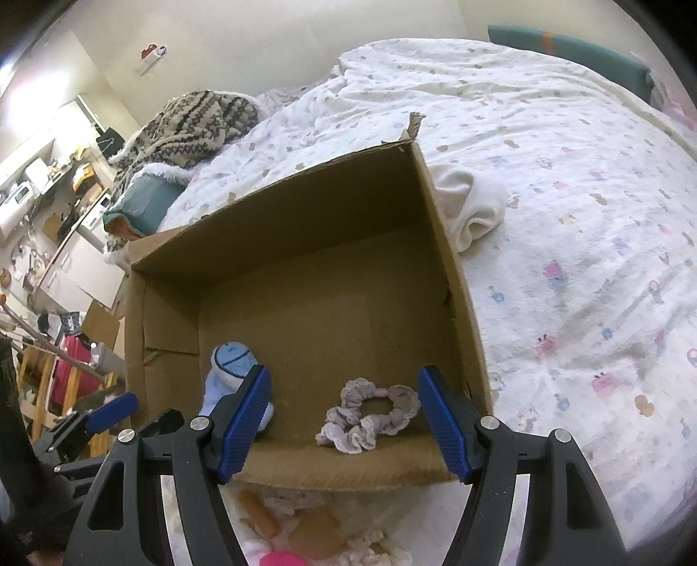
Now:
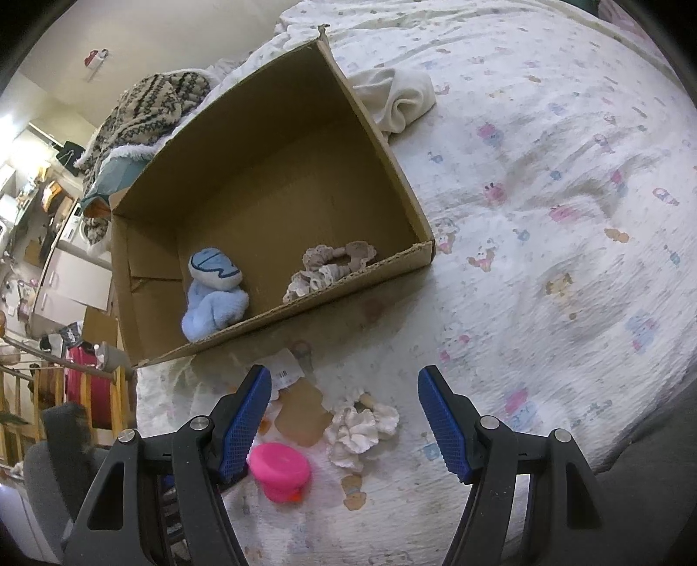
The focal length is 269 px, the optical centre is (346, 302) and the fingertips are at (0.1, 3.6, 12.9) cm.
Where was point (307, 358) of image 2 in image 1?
[330, 494]
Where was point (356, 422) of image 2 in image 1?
[373, 562]
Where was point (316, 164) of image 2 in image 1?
[371, 278]
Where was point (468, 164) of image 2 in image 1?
[528, 311]
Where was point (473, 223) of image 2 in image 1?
[518, 380]
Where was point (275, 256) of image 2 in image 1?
[310, 371]
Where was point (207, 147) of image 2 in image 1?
[252, 229]
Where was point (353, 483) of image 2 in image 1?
out of view
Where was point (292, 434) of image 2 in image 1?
[304, 550]
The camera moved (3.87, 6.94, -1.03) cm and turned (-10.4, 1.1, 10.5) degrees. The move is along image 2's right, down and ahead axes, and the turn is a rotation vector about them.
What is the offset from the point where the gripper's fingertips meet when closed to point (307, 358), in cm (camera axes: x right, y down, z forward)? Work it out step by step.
Same point in image 1: (330, 494)
Lens distortion: too large to triangulate
Depth ≈ 20.8 cm
Right of the camera ≈ -3.1 cm
Down from the camera ≈ 4.5 cm
From the fingertips = (right, down, depth) - fingertips = (-3.1, 4.5, 20.8) - (0.1, 3.6, 12.9) = (-3.2, 0.9, 7.9) cm
Would the fingertips close on that exact spot? no
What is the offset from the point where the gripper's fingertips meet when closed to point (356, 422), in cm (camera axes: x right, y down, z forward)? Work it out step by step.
Same point in image 1: (373, 562)
Lens distortion: too large to triangulate
Depth ≈ 15.7 cm
Right of the camera ≈ 0.6 cm
Down from the camera ≈ 7.6 cm
From the fingertips = (right, down, depth) - fingertips = (0.6, 7.6, 15.7) - (0.1, 3.6, 12.9) = (0.5, 4.0, 2.8) cm
Would the fingertips close on that exact spot? no
